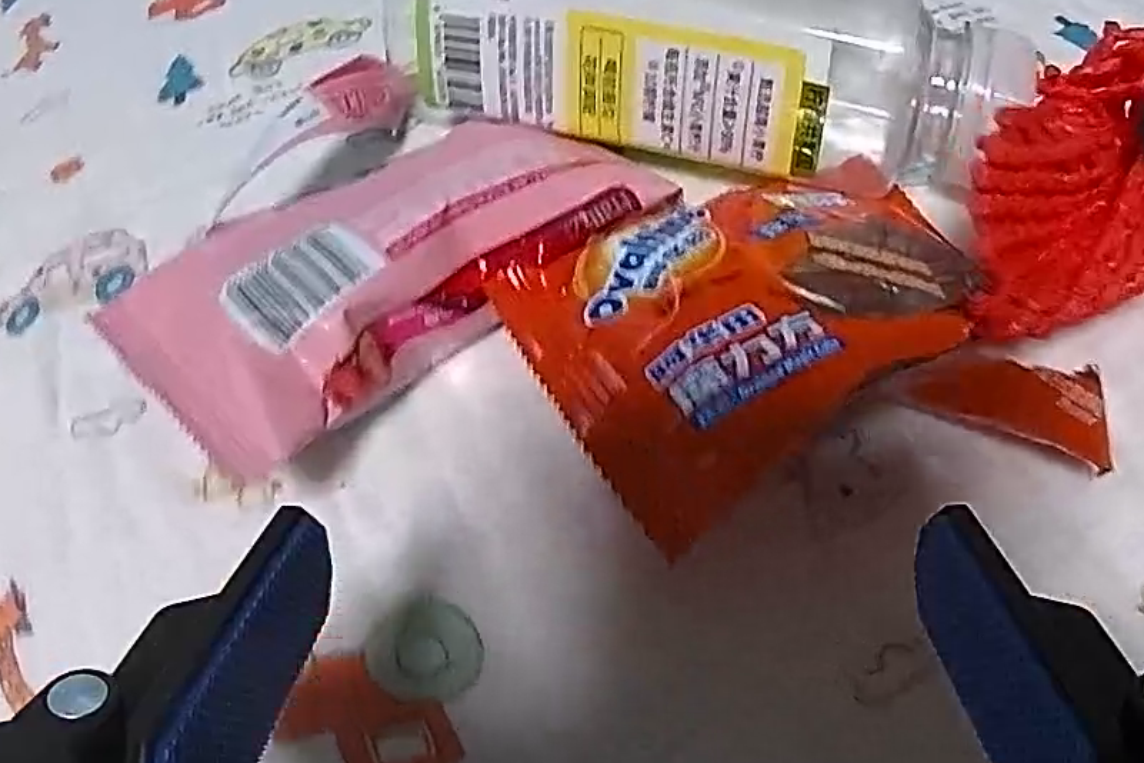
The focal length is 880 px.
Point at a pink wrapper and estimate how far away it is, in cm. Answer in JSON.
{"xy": [287, 322], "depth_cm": 16.4}
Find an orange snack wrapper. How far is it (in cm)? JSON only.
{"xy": [700, 340], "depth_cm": 14.2}
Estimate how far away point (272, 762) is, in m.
0.136
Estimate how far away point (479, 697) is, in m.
0.144
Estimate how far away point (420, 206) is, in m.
0.184
